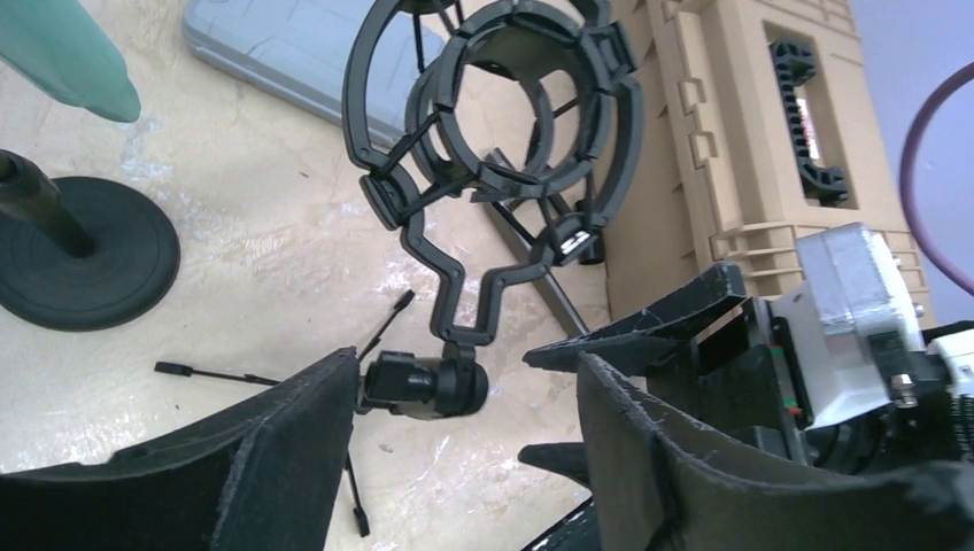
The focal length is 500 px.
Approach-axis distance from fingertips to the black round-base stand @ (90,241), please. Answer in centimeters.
Close to 15.4 cm.

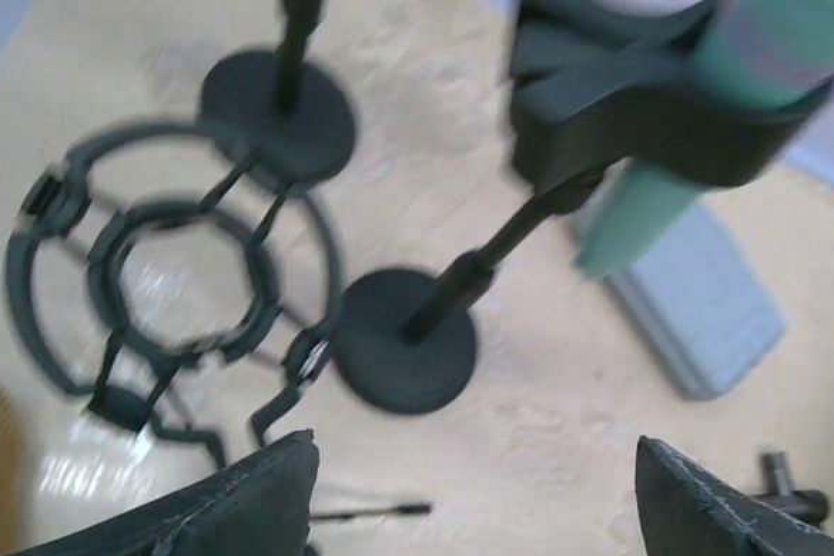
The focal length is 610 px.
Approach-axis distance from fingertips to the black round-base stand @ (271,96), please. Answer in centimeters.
Close to 34.0 cm.

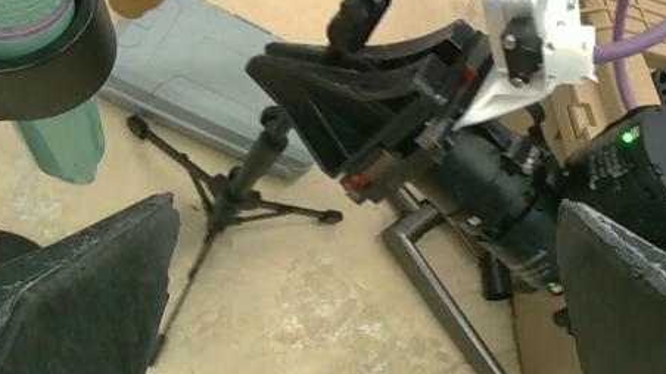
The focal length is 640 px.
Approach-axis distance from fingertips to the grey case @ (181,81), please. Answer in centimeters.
Close to 28.2 cm.

